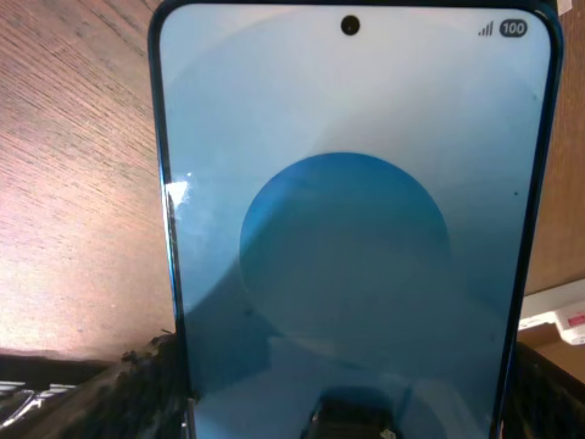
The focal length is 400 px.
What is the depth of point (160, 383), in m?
0.080
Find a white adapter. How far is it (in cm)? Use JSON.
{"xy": [567, 305], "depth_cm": 43.4}
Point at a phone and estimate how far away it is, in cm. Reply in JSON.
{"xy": [354, 116], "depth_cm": 7.1}
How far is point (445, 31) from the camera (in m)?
0.065
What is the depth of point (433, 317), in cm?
8.3
